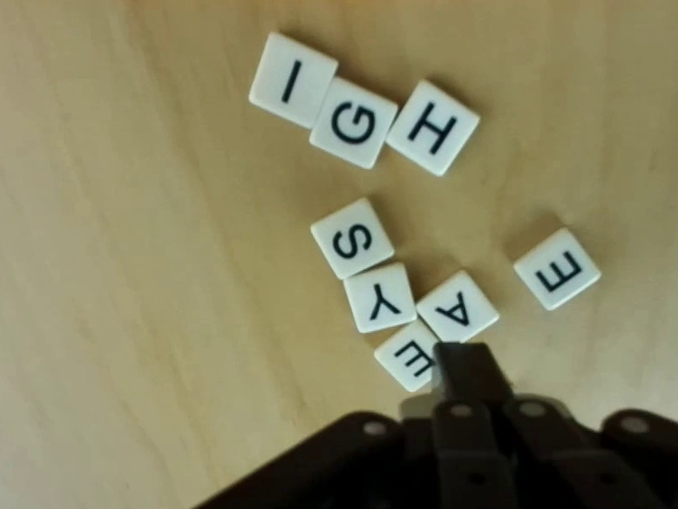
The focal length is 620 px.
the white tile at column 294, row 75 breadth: 2 centimetres
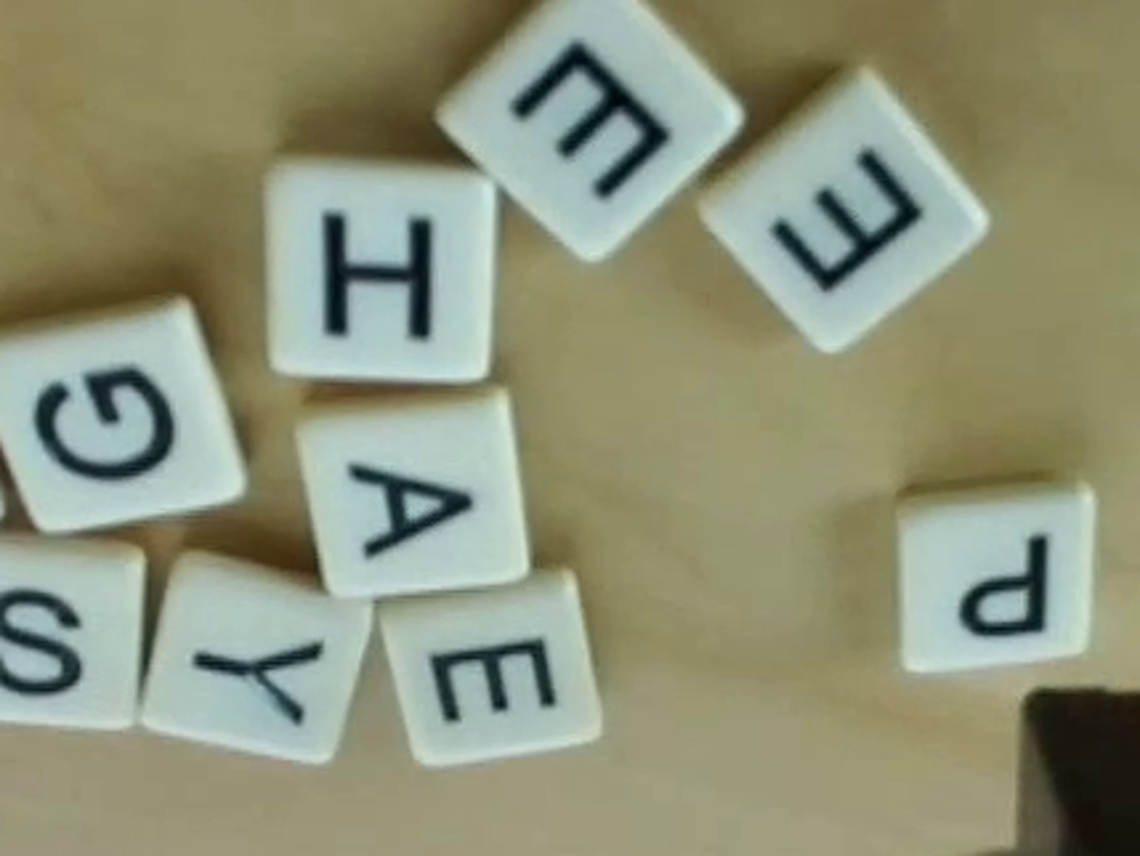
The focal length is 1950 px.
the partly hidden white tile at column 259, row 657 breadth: 2 centimetres
